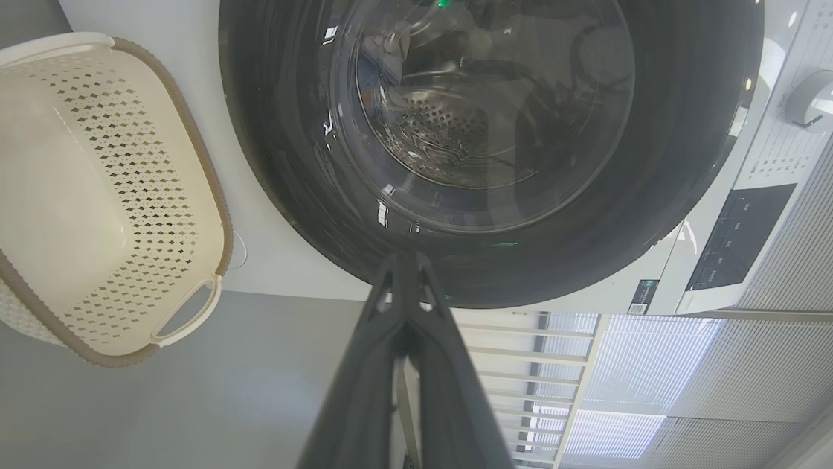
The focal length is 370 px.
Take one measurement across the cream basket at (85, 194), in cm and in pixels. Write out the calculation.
Real size ≈ 26.6 cm
Edge pixels: (85, 33), (85, 359)
Apparent size = 359 - 33 = 326 px
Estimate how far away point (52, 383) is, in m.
0.368
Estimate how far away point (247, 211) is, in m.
0.469
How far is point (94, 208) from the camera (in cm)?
42.4
